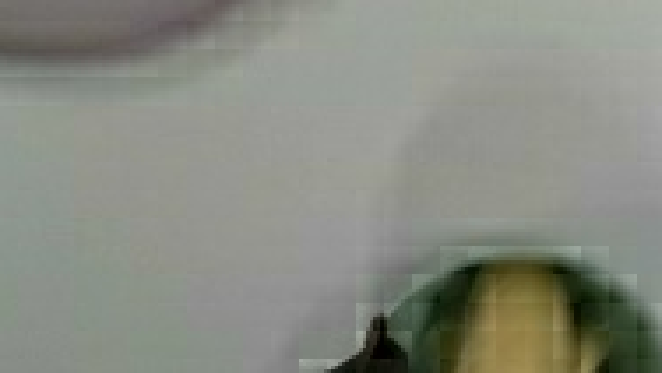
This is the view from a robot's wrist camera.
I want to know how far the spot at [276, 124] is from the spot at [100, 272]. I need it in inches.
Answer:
Looks like 3.6 in.
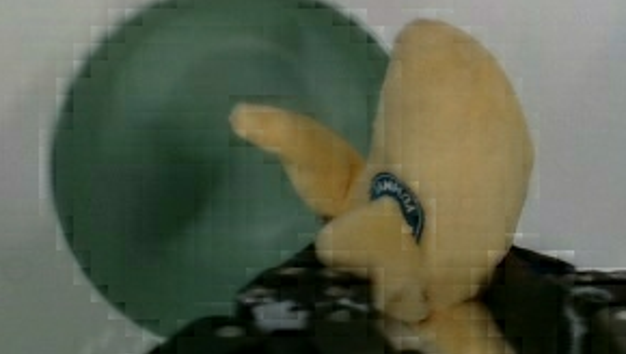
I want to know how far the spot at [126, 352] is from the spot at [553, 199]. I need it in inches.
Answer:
Looks like 7.3 in.
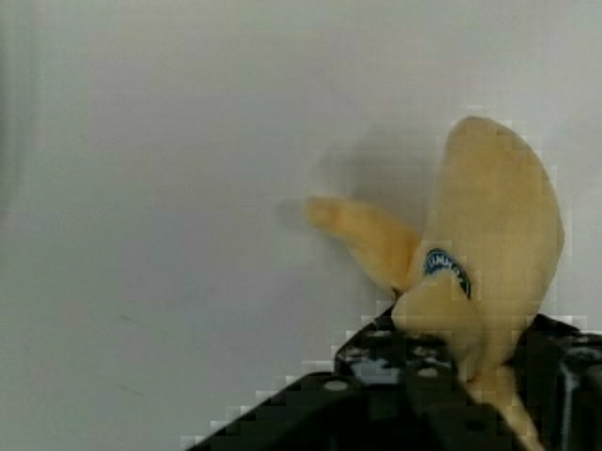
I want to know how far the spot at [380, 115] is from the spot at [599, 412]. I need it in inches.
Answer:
Looks like 4.3 in.
